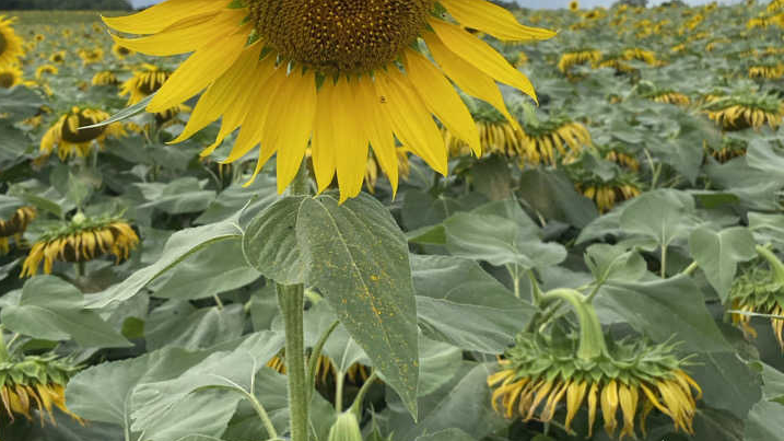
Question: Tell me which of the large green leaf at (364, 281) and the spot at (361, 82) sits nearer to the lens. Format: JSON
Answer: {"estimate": "large green leaf at (364, 281)"}

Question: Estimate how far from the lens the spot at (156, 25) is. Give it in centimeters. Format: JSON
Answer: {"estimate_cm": 51.0}

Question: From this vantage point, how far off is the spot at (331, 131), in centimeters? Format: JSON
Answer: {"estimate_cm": 55.5}

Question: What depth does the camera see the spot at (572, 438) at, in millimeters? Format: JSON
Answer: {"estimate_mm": 777}

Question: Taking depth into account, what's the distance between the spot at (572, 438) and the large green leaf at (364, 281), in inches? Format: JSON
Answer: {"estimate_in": 16.9}

